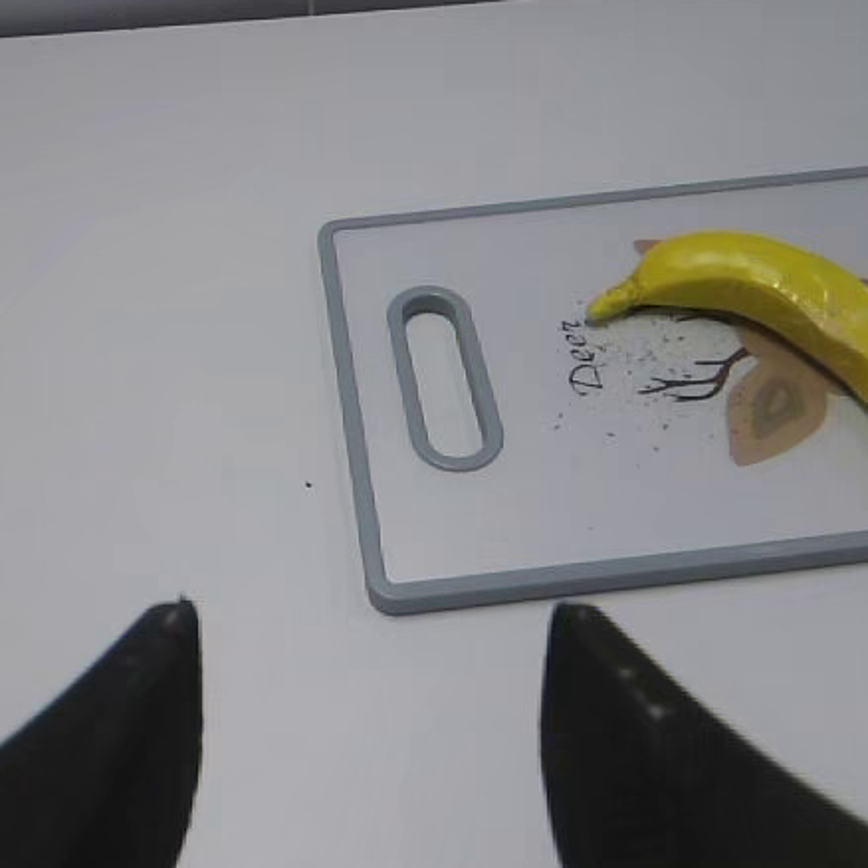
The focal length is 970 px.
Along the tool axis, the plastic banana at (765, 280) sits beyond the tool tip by 12 in.
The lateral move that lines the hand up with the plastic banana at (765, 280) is 7 in right.
